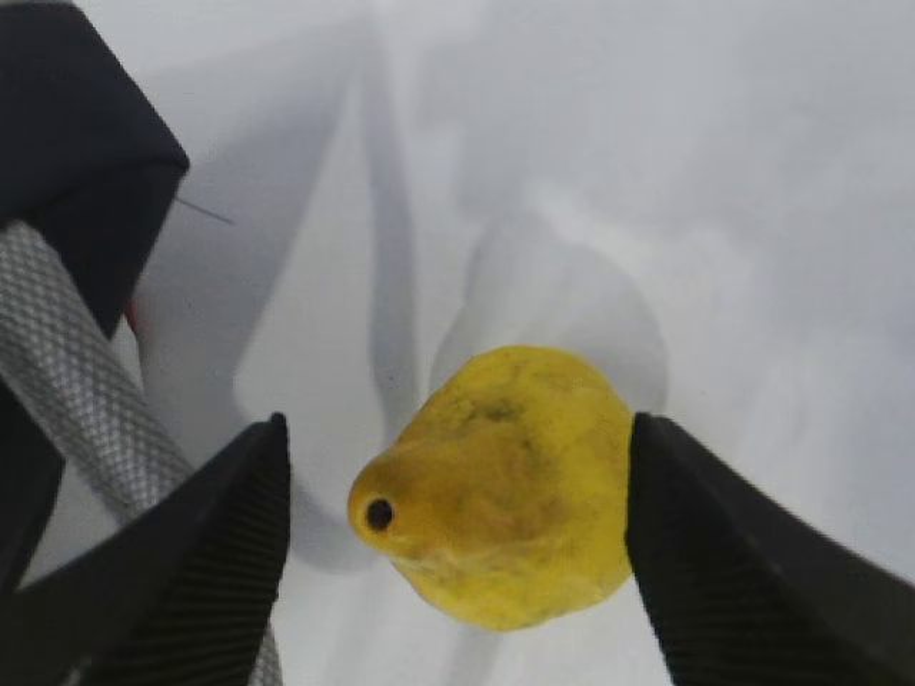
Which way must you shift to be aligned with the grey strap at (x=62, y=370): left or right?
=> left
